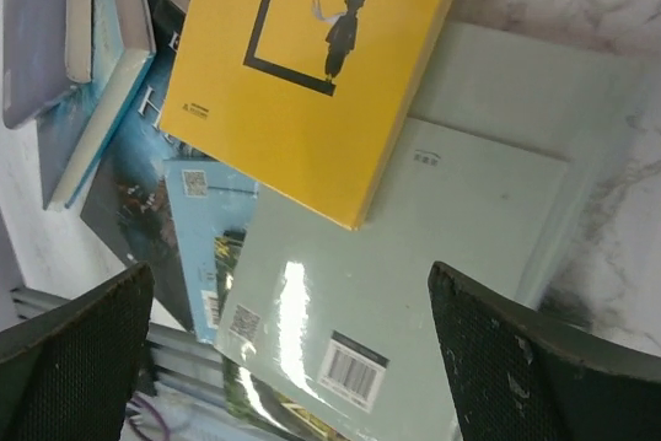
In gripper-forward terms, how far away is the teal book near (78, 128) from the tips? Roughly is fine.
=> ~19 cm
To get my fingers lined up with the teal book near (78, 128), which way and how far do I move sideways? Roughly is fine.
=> left: 16 cm
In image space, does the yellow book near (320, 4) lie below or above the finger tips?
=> above
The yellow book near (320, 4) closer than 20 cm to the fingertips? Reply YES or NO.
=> YES
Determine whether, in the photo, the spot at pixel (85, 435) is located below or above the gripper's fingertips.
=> below
